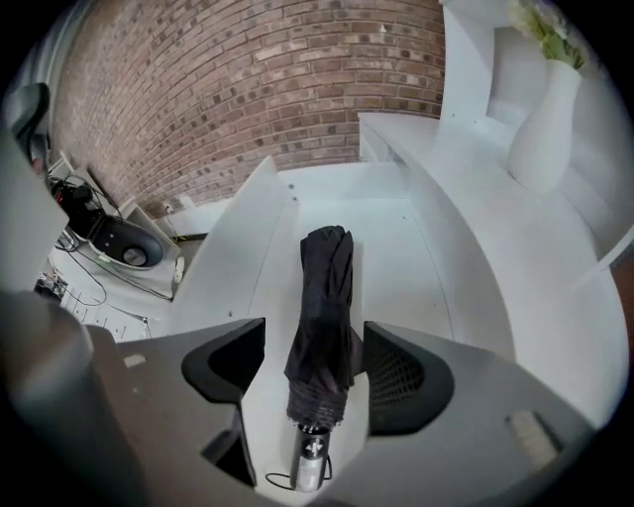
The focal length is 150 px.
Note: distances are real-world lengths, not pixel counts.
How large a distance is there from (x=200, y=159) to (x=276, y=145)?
1.736ft

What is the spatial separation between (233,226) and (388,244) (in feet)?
0.835

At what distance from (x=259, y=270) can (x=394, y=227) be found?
0.868 feet

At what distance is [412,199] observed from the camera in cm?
27.1

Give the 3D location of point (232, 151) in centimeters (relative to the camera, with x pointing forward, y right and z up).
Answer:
(70.0, -45.8, 55.5)

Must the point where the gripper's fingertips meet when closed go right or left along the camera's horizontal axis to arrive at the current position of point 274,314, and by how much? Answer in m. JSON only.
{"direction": "left", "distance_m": 0.050}

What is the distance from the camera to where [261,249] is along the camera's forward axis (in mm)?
265

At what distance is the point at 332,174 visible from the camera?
0.291m

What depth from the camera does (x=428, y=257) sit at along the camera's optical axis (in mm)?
212

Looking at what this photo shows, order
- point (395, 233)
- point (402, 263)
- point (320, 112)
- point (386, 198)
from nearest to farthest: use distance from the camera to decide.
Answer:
point (402, 263)
point (395, 233)
point (386, 198)
point (320, 112)

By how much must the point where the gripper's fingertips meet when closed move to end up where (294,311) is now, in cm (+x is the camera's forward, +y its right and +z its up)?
(9.9, -2.0, -3.8)

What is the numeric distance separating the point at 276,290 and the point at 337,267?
0.370 feet

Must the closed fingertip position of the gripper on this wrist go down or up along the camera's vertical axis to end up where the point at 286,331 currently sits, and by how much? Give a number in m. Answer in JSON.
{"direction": "down", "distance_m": 0.062}

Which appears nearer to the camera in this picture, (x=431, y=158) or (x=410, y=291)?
(x=431, y=158)

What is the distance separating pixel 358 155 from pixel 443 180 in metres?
0.712

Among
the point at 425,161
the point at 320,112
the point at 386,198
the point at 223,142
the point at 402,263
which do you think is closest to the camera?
the point at 425,161

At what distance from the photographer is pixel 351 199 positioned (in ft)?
1.066

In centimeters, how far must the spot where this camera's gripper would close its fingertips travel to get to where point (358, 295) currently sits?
12.1

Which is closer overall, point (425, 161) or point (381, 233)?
point (425, 161)

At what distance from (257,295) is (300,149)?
0.750 metres

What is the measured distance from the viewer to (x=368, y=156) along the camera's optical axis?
0.419 meters

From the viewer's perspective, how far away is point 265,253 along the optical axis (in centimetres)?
27.8

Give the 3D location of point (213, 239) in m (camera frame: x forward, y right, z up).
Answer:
(0.168, -0.125, 0.012)

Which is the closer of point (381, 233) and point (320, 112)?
point (381, 233)

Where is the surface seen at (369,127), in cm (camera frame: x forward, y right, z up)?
(34.6, 16.1, 35.0)

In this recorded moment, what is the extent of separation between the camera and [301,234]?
0.956 feet

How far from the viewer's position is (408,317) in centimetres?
17.1
